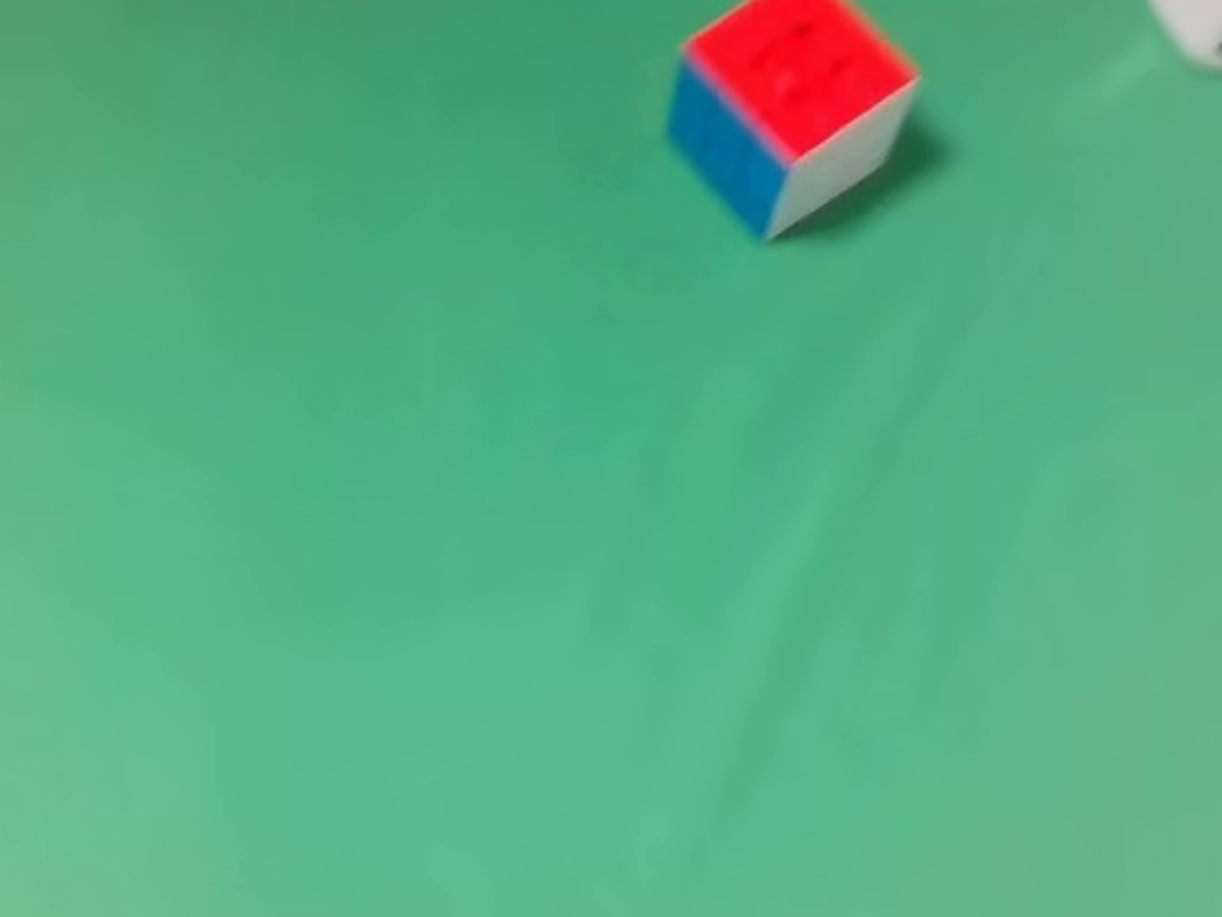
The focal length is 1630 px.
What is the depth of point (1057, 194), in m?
0.582
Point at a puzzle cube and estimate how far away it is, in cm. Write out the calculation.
Pixel: (794, 95)
Opposite edges: (703, 176), (872, 24)
Apparent size = √((872 − 703)² + (176 − 24)²) = 227 px
Physical size ≈ 7.5 cm
Distance from the camera = focal length × physical size / apparent size = 1630 × 7.5 / 227 = 53.9 cm
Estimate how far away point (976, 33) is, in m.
0.607
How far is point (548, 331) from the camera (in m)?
0.555
